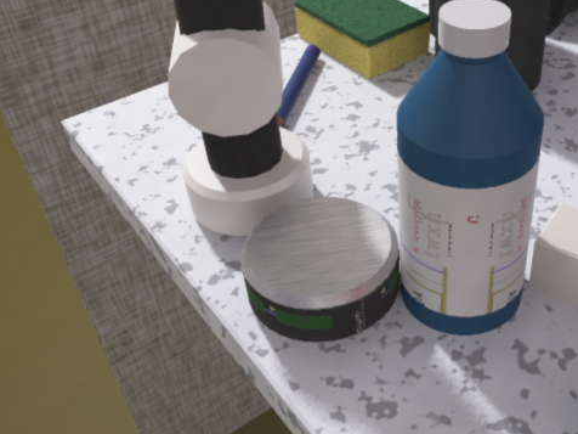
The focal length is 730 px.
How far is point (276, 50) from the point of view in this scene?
40.1 cm

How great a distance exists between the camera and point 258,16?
1.272 feet

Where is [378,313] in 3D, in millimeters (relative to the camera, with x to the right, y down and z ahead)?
(47, 50, 382)

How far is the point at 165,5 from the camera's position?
860 mm

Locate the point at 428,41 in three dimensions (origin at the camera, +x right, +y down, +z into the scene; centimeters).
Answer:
(11.5, -14.5, 59.4)

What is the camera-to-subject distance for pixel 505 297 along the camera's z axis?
36.5 cm

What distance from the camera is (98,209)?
3.151ft

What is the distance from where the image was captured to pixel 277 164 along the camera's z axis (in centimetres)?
45.0

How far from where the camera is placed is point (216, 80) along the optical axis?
388 mm

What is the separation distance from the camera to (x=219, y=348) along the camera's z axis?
1.226 m

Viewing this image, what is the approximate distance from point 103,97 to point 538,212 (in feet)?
1.937

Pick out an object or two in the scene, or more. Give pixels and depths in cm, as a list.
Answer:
- sponge (363, 27): 57.4 cm
- marker (296, 83): 56.4 cm
